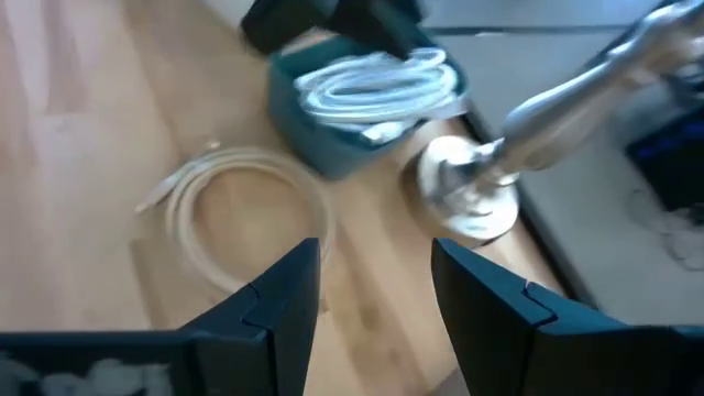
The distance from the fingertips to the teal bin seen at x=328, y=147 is 21 cm.
